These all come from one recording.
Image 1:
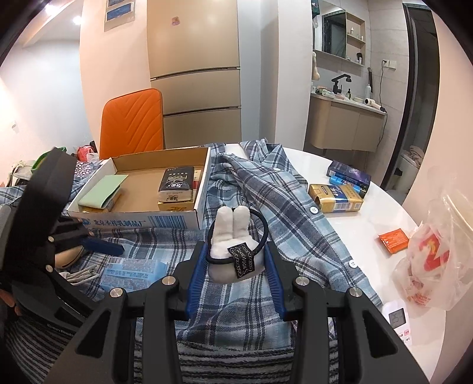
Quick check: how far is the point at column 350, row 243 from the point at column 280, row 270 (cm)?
18.9 centimeters.
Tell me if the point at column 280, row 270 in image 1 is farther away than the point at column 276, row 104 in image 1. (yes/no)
No.
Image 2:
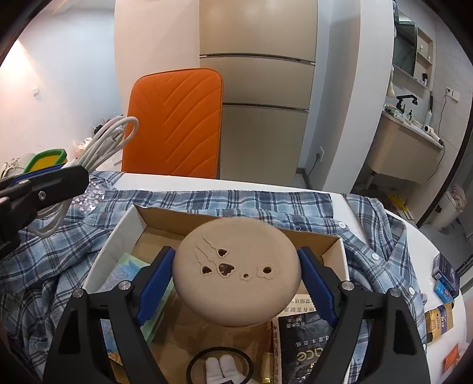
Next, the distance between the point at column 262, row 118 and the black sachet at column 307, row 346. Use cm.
87.2 centimeters.
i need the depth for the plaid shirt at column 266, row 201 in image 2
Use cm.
27.3 centimeters.
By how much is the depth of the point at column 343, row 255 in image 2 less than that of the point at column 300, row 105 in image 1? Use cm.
91.1 centimeters.
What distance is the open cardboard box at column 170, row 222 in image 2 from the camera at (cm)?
20.2 centimeters.
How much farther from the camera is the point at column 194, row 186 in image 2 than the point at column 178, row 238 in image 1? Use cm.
8.3 centimeters.
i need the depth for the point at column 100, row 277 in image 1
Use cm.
16.8 centimeters.
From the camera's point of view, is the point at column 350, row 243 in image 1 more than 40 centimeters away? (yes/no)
No.
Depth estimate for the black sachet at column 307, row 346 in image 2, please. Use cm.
9.1 centimeters.
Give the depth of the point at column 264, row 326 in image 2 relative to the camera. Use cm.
14.1 centimeters.
